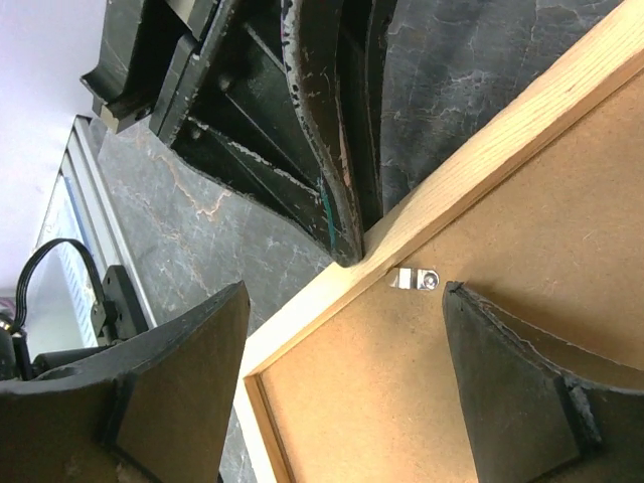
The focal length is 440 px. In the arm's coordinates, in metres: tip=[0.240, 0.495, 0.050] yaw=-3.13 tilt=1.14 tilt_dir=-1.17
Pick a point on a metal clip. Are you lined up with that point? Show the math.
Metal clip: at (410, 279)
Going straight down, the gripper lands at: (393, 291)
Offset right in the image ≈ 0.009 m
Offset up in the image ≈ 0.004 m
Image right, in the arm's axes = (cos(yaw), sin(yaw)) = (cos(-3.13), sin(-3.13)) = (-1.000, -0.012)
Image up, in the arm's axes = (-sin(yaw), cos(yaw)) = (0.012, -1.000)
Move = offset right × image right + offset up × image up = 0.009 × (-1.000, -0.012) + 0.004 × (0.012, -1.000) = (-0.009, -0.004) m
Target = tip + move = (0.240, 0.495) + (-0.009, -0.004) = (0.231, 0.491) m
Distance to move = √((-0.009)² + (-0.004)²) = 0.010 m
Lined up (within 0.02 m)? 0.010 < 0.02, so yes
